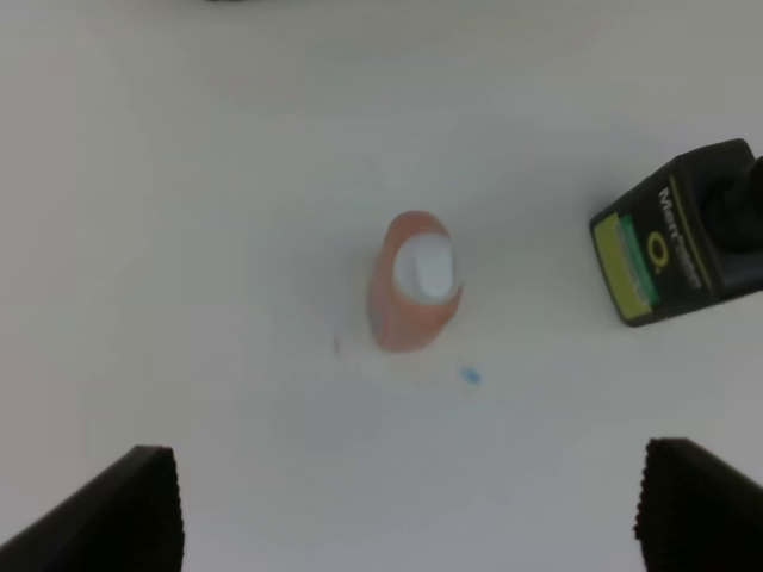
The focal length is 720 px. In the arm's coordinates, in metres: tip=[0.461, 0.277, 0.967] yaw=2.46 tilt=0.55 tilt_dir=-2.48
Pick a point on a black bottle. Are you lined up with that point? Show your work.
Black bottle: pixel (680, 241)
Going straight down, the gripper lands at: (326, 411)
Offset right in the picture ≈ 0.148 m
Offset up in the picture ≈ 0.073 m
Picture right, in the arm's axes = (cos(yaw), sin(yaw)) = (cos(2.46), sin(2.46)) = (-0.777, 0.630)
Picture up, in the arm's axes = (-sin(yaw), cos(yaw)) = (-0.630, -0.777)
Move = offset right * picture right + offset up * picture up = 0.148 * (-0.777, 0.630) + 0.073 * (-0.630, -0.777) = (-0.161, 0.037) m
Goal = tip + move = (0.461, 0.277) + (-0.161, 0.037) = (0.300, 0.314) m
Distance to move = sqrt((-0.161)^2 + 0.037^2) = 0.165 m
Lined up (within 0.02 m)? 0.165 >= 0.02, so no
